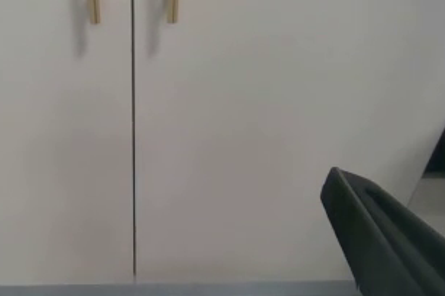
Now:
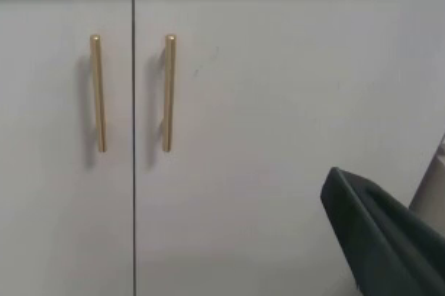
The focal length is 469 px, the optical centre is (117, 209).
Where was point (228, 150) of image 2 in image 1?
[243, 29]
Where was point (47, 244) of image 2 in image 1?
[33, 158]
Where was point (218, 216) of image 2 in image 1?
[230, 122]
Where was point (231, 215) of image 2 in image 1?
[245, 120]
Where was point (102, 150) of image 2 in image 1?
[94, 23]
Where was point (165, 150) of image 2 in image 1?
[170, 23]
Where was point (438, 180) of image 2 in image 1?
out of view
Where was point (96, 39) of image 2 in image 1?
out of view
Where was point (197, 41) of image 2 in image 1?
out of view
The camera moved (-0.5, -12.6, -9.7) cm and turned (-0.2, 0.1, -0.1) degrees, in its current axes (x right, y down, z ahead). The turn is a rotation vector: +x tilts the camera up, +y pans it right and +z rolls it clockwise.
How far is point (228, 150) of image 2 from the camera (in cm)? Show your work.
In image 1: (243, 29)
Lens distortion: small
Corrected for the turn = (243, 29) rotated by (0.2, -0.1, 0.1) degrees = (243, 27)
Disparity in y = 27 − 150 = -123 px
Pixels from centre = 27 − 209 = -182 px
Depth = (focal length × move down − pixels from centre × move ahead) ÷ disparity = (469 × (-12.6) − (-182) × (-9.7)) ÷ (-123) = (-5909.4 − 1765.4) ÷ (-123) = -7674.8 ÷ (-123) = 62.4 cm
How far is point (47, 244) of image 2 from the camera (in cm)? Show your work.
In image 1: (33, 158)
Lens distortion: small
Corrected for the turn = (33, 158) rotated by (0.2, -0.1, 0.1) degrees = (32, 156)
Disparity in y = 156 − 244 = -88 px
Pixels from centre = 156 − 209 = -53 px
Depth = (focal length × move down − pixels from centre × move ahead) ÷ disparity = (469 × (-12.6) − (-53) × (-9.7)) ÷ (-88) = (-5909.4 − 514.1) ÷ (-88) = -6423.5 ÷ (-88) = 73.0 cm
